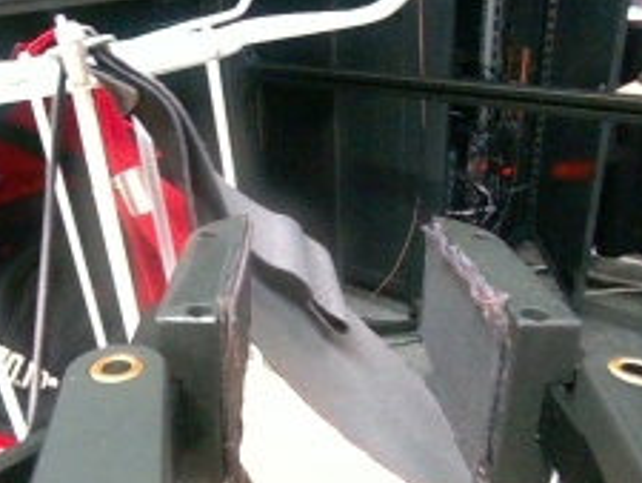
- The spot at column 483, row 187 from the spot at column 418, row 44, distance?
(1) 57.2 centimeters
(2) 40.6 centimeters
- (1) 57.2 centimeters
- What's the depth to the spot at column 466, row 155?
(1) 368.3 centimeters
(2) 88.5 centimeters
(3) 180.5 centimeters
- (3) 180.5 centimeters
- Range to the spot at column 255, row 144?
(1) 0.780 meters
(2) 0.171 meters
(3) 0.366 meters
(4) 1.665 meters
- (4) 1.665 meters
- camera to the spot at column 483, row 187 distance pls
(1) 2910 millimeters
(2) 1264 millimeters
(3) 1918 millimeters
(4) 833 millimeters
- (3) 1918 millimeters
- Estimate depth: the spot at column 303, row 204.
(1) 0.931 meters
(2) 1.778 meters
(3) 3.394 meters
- (2) 1.778 meters
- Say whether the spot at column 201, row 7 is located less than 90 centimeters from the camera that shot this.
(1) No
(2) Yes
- (1) No
